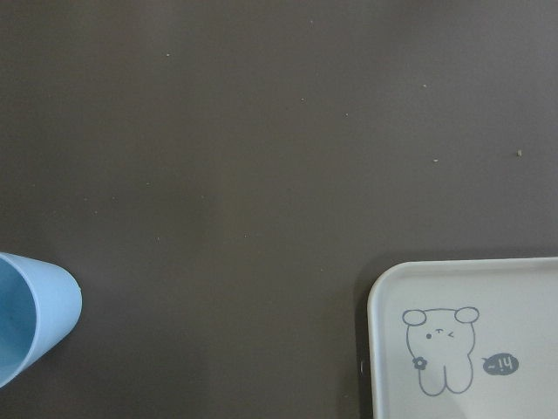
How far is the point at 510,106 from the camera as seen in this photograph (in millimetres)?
333

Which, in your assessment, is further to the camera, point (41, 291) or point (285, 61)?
point (285, 61)

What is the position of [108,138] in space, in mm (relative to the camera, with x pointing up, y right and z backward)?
(55, -128, -304)

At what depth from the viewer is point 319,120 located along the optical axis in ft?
1.046

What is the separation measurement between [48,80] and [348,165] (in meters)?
0.237

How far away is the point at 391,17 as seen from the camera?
1.094ft

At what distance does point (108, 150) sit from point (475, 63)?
302mm

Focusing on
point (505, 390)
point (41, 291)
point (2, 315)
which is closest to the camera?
point (41, 291)

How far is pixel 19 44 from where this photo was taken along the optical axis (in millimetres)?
306

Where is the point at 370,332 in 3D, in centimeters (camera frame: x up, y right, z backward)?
(-8.8, 6.7, -29.6)

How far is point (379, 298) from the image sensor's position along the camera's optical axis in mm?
302

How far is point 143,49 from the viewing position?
0.313 metres

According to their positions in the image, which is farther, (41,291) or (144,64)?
(144,64)

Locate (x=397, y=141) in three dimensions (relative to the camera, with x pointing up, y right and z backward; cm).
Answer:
(5.6, 9.3, -32.2)

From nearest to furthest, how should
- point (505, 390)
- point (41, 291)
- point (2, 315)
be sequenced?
point (41, 291), point (2, 315), point (505, 390)

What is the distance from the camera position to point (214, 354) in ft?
0.962

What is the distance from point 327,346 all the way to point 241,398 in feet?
0.237

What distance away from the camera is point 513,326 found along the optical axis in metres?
0.312

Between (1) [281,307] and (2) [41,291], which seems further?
(1) [281,307]

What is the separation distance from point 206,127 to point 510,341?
286mm

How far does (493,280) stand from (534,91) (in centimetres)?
16.2

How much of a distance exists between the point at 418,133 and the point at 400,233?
0.081 metres

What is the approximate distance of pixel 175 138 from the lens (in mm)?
308
